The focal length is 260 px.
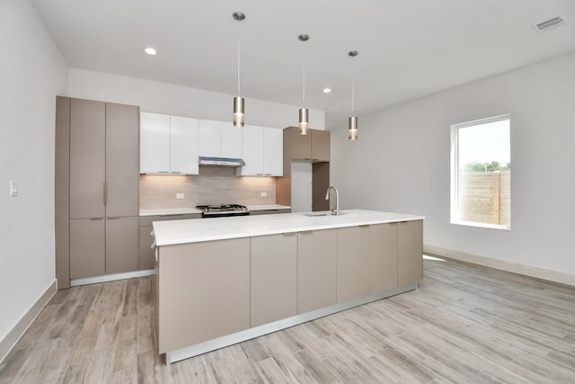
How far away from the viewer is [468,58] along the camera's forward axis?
11.1ft

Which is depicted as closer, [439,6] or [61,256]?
[439,6]

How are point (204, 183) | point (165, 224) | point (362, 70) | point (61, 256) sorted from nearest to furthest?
point (165, 224)
point (61, 256)
point (362, 70)
point (204, 183)

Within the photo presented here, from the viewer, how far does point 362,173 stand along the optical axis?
637 cm

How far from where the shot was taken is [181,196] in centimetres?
440

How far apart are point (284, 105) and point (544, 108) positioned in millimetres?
4039

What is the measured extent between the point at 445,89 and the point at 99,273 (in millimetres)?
5987

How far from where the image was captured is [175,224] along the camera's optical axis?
239 centimetres

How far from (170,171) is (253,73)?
1.94m

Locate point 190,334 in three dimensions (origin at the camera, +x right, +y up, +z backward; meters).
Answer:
(-0.69, -1.01, -1.84)

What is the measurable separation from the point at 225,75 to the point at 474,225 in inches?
181

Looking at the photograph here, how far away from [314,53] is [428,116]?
278 cm

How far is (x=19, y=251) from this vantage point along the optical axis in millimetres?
2223

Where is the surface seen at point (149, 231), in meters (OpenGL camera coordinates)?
(-1.92, -0.55, -3.63)

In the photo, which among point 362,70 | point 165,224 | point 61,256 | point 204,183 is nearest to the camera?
point 165,224

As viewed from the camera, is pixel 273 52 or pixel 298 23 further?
pixel 273 52

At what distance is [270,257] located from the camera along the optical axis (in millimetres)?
2164

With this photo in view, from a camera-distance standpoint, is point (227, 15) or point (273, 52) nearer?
point (227, 15)

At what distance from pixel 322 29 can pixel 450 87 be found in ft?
9.48

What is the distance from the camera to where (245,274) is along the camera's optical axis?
6.75 feet

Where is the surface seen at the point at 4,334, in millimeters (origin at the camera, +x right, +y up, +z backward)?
(-2098, -1054, -1936)

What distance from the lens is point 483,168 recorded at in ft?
13.7

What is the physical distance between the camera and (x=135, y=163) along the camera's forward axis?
3.56m
